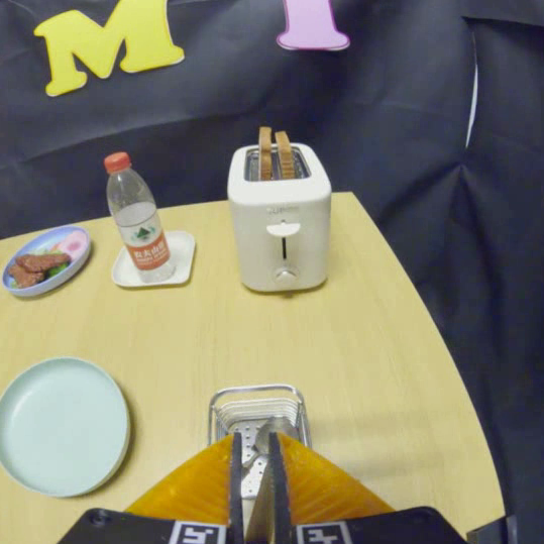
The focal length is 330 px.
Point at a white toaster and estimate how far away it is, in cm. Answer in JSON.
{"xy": [279, 206], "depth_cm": 34.8}
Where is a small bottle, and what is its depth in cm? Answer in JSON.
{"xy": [131, 201], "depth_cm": 38.7}
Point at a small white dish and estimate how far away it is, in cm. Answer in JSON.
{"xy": [181, 238], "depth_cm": 57.6}
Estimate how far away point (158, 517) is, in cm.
7.1
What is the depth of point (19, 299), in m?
0.495
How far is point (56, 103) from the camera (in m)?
0.525
